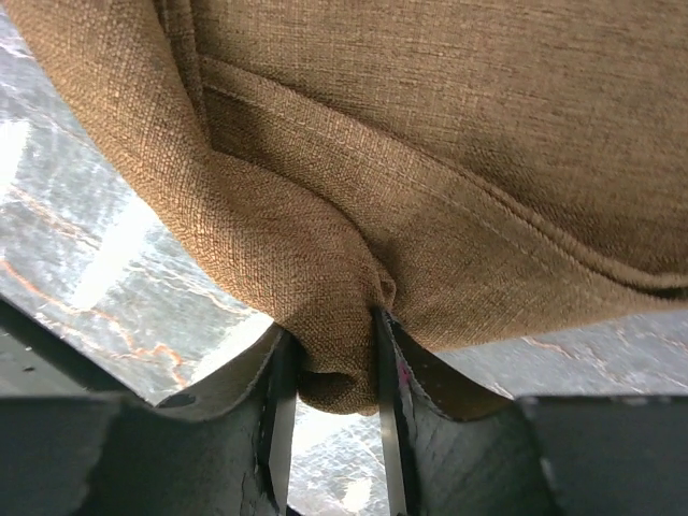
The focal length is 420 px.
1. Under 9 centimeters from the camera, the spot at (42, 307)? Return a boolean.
false
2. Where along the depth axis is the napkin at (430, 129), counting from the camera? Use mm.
121 millimeters
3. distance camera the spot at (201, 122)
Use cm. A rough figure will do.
13 centimeters
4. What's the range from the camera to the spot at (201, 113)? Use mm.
128 millimeters
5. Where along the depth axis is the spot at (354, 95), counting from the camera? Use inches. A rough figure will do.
5 inches
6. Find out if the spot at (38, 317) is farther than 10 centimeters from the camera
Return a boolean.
true
